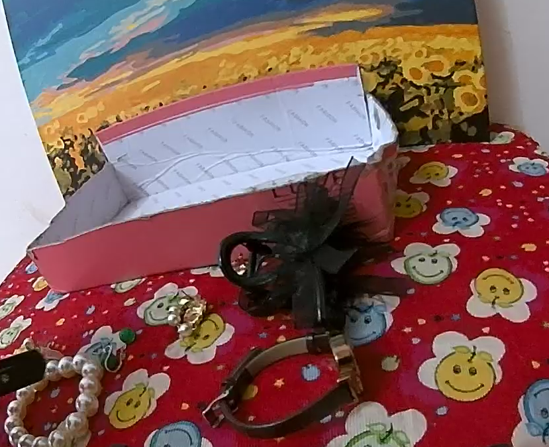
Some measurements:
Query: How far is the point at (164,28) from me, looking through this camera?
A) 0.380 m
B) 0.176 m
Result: A
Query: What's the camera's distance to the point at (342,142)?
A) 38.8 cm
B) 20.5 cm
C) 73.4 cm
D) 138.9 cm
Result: A
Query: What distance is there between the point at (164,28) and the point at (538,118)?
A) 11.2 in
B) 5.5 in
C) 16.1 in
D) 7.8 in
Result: C
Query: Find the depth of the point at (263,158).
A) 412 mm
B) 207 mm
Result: A
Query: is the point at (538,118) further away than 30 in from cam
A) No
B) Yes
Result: A
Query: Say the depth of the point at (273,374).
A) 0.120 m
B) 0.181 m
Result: B
